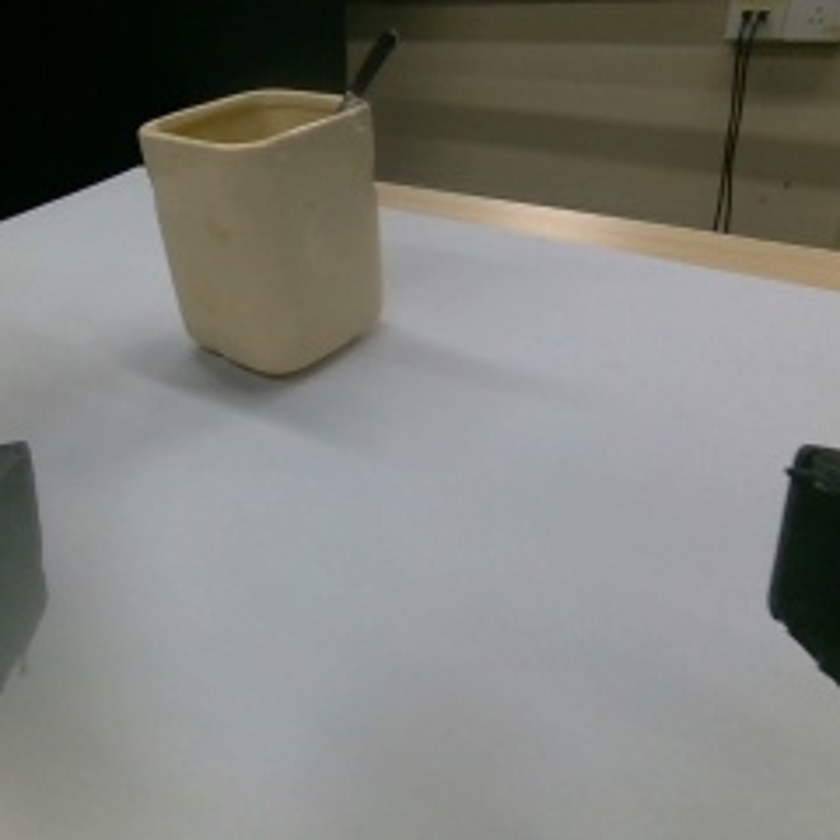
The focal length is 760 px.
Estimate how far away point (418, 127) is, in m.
1.65
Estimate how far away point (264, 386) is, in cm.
35.0
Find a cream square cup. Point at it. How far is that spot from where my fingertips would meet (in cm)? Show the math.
Where the fingertips would meet: pixel (394, 463), depth ≈ 11.2 cm
Cream square cup: pixel (257, 155), depth ≈ 28.8 cm
Forward = object depth − fingertip depth = 28.8 − 11.2 = 17.6 cm
Right of the fingertips ≈ -3.8 cm
Down from the fingertips ≈ -10.6 cm
Distance = √(forward² + right² + down²) = √(17.6² + (-3.8)² + (-10.6)²) = 20.9 cm
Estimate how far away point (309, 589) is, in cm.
24.4
